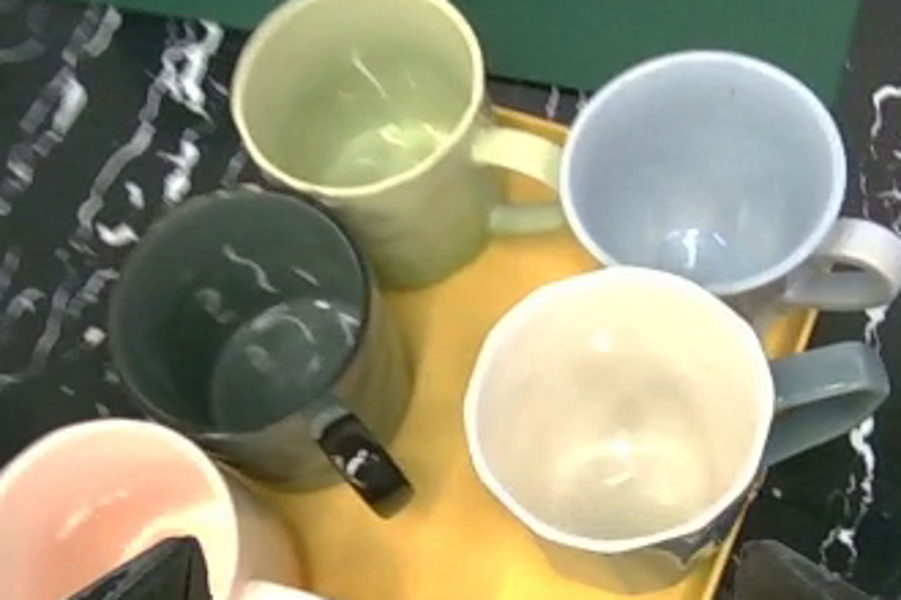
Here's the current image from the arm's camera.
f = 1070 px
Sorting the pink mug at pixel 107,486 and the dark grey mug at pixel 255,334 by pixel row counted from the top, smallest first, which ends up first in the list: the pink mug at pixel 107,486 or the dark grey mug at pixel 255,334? the dark grey mug
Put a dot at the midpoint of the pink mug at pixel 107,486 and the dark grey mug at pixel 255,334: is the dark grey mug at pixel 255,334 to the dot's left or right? right
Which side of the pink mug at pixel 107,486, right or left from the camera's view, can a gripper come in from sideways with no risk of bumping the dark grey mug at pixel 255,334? left
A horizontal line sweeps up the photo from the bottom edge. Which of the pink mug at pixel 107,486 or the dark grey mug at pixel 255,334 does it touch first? the pink mug
